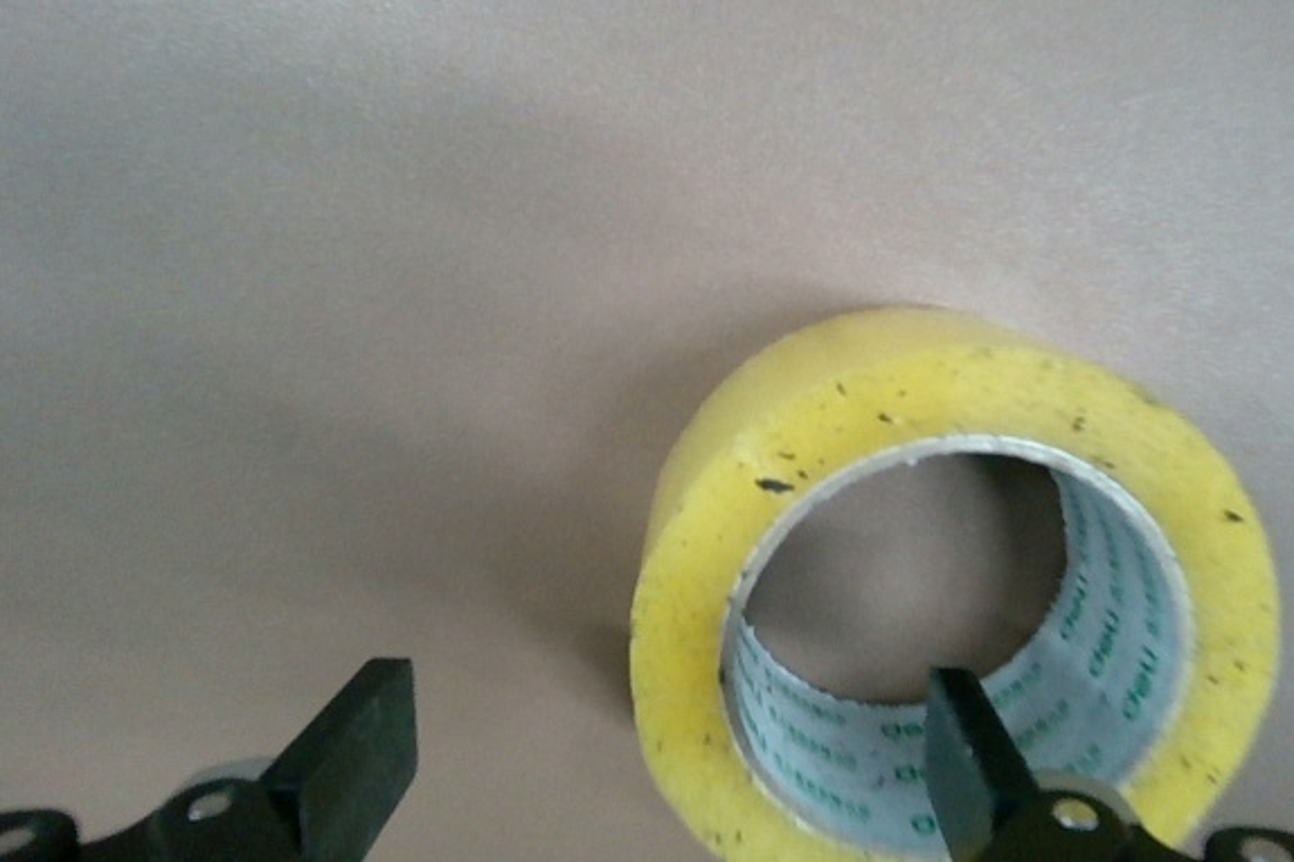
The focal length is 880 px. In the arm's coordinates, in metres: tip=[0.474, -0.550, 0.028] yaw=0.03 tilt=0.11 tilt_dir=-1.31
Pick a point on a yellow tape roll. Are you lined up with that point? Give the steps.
Yellow tape roll: pixel (1137, 689)
Going straight down, the gripper lands at: (672, 713)
Error right in the picture ≈ 0.086 m
Error up in the picture ≈ 0.005 m
Picture right, in the arm's axes = (cos(yaw), sin(yaw)) = (cos(0.03), sin(0.03)) = (1.000, 0.030)
Picture up, in the arm's axes = (-sin(yaw), cos(yaw)) = (-0.030, 1.000)
Move = error right * picture right + error up * picture up = 0.086 * (1.000, 0.030) + 0.005 * (-0.030, 1.000) = (0.086, 0.008) m
Goal = tip + move = (0.474, -0.550) + (0.086, 0.008) = (0.560, -0.542) m
Distance to move = sqrt(0.086^2 + 0.008^2) = 0.086 m
Lined up (within 0.02 m)? 0.086 >= 0.02, so no
